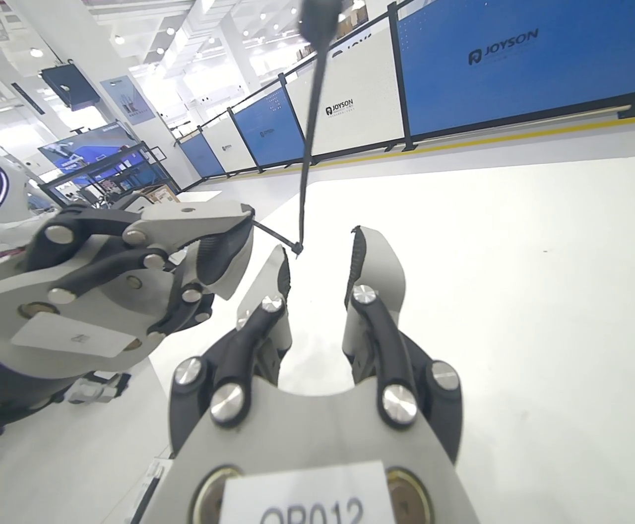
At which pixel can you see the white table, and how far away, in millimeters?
(496, 248), 278 millimeters

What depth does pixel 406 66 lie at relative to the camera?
64.71 inches

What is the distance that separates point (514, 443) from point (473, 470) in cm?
3.3

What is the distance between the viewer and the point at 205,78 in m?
4.432

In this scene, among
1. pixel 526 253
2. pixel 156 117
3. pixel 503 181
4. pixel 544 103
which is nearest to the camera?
pixel 526 253

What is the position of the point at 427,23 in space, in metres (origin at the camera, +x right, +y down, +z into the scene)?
(0.621, -1.454, 1.450)

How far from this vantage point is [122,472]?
2.964 ft

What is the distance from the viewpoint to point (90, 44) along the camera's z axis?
2620mm

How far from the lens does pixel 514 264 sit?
0.827ft

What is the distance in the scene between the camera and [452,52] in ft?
4.860

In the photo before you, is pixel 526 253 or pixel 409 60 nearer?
pixel 526 253

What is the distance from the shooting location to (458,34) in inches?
55.56

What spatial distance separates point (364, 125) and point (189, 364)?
7.747 feet

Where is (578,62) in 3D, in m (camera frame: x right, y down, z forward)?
(1.358, -1.013, 1.215)

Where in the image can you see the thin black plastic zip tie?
[311, 144]

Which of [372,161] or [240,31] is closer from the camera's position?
[372,161]

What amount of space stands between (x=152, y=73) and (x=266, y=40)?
2232mm

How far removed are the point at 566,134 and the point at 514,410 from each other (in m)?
1.994

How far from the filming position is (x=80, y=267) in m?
0.094
